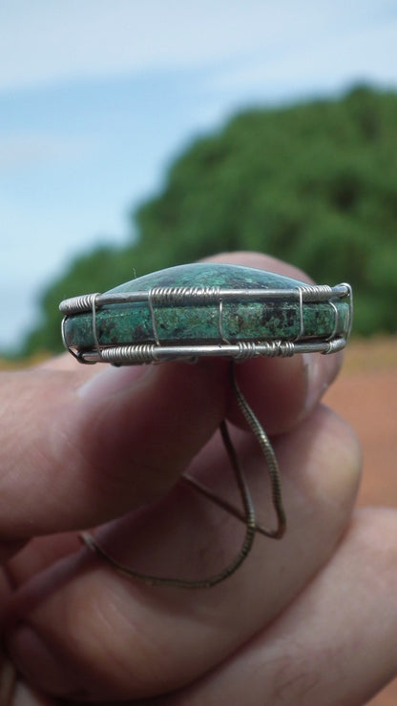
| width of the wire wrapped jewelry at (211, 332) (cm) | 4 |
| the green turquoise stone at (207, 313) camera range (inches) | 6 |
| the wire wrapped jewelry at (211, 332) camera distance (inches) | 6 |
